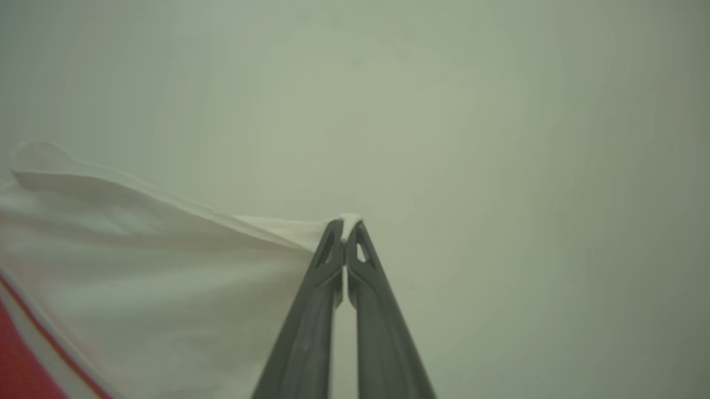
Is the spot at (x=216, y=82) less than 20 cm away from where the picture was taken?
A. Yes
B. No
B.
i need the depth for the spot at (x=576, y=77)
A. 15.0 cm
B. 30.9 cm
B.
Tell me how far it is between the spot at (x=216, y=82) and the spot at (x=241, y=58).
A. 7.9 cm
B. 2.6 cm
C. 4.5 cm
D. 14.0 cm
C.
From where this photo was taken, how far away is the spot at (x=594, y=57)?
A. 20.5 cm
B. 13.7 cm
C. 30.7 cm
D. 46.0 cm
C.
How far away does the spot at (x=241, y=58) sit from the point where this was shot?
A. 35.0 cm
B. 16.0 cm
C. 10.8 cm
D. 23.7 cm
A.
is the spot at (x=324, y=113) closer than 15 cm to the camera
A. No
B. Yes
A.
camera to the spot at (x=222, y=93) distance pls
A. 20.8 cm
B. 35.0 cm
B.
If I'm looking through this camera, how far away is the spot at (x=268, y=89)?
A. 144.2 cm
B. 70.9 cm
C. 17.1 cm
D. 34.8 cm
D.
